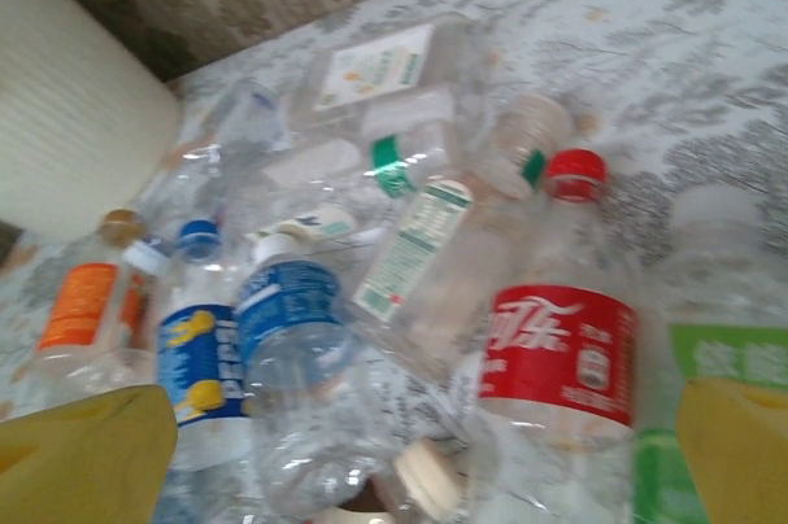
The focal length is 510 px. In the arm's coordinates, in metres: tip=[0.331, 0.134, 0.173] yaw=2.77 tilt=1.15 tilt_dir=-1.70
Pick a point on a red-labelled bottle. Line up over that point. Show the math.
Red-labelled bottle: pixel (558, 356)
Going straight down, the gripper lands at: (609, 506)
Gap right in the picture: about 0.004 m
Gap up in the picture: about 0.041 m
Picture right, in the arm's axes = (cos(yaw), sin(yaw)) = (cos(2.77), sin(2.77)) = (-0.932, 0.363)
Picture up, in the arm's axes = (-sin(yaw), cos(yaw)) = (-0.363, -0.932)
Move = gap right * picture right + gap up * picture up = 0.004 * (-0.932, 0.363) + 0.041 * (-0.363, -0.932) = (-0.019, -0.037) m
Goal = tip + move = (0.331, 0.134) + (-0.019, -0.037) = (0.312, 0.097) m
Length of the move = sqrt((-0.019)^2 + (-0.037)^2) = 0.042 m
Lined up before the move (within 0.02 m)? 0.042 >= 0.02, so no
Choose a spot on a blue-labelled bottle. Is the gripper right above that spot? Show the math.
Blue-labelled bottle: pixel (292, 315)
Going straight down, the gripper lands at: (609, 506)
Gap right in the picture: about -0.126 m
Gap up in the picture: about 0.089 m
Picture right, in the arm's axes = (cos(yaw), sin(yaw)) = (cos(2.77), sin(2.77)) = (-0.932, 0.363)
Picture up, in the arm's axes = (-sin(yaw), cos(yaw)) = (-0.363, -0.932)
Move = gap right * picture right + gap up * picture up = -0.126 * (-0.932, 0.363) + 0.089 * (-0.363, -0.932) = (0.085, -0.129) m
Goal = tip + move = (0.331, 0.134) + (0.085, -0.129) = (0.416, 0.005) m
Length of the move = sqrt(0.085^2 + (-0.129)^2) = 0.154 m
Lined up (within 0.02 m)? 0.154 >= 0.02, so no
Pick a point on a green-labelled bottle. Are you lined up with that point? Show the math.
Green-labelled bottle: pixel (747, 363)
Going straight down, the gripper lands at: (609, 506)
Gap right in the picture: about 0.062 m
Gap up in the picture: about 0.028 m
Picture right, in the arm's axes = (cos(yaw), sin(yaw)) = (cos(2.77), sin(2.77)) = (-0.932, 0.363)
Picture up, in the arm's axes = (-sin(yaw), cos(yaw)) = (-0.363, -0.932)
Move = gap right * picture right + gap up * picture up = 0.062 * (-0.932, 0.363) + 0.028 * (-0.363, -0.932) = (-0.068, -0.004) m
Goal = tip + move = (0.331, 0.134) + (-0.068, -0.004) = (0.263, 0.130) m
Length of the move = sqrt((-0.068)^2 + (-0.004)^2) = 0.068 m
Lined up (within 0.02 m)? 0.068 >= 0.02, so no
